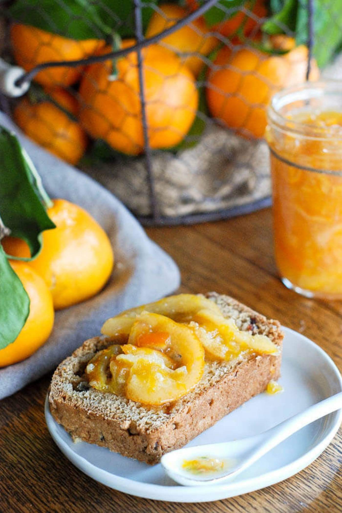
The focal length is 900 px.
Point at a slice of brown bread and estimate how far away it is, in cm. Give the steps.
Position in the image: (169, 417)
Edges: (61, 423), (280, 360)
Apparent size = √((280 − 61)² + (423 − 360)²) = 228 px
Real size ≈ 11.2 cm
Depth = focal length × real size ÷ apparent size = 900 × 11.2 ÷ 228 = 44.2 cm
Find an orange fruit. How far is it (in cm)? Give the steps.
Position in the image: (125, 103)
Edges: (80, 110), (197, 92)
Apparent size = √((197 − 80)² + (110 − 92)²) = 118 px
Real size ≈ 7.8 cm
Depth = focal length × real size ÷ apparent size = 900 × 7.8 ÷ 118 = 59.5 cm
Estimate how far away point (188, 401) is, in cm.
43.5
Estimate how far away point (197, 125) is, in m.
0.633
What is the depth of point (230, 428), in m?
0.452
